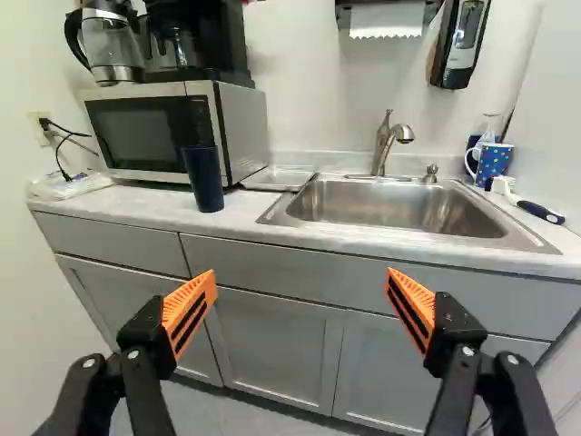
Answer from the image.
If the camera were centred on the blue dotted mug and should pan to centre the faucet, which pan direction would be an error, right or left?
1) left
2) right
2
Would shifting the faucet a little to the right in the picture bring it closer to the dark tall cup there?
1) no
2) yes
1
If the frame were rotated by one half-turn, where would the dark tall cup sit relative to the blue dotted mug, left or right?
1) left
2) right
2
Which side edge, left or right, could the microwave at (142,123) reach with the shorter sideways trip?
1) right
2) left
2
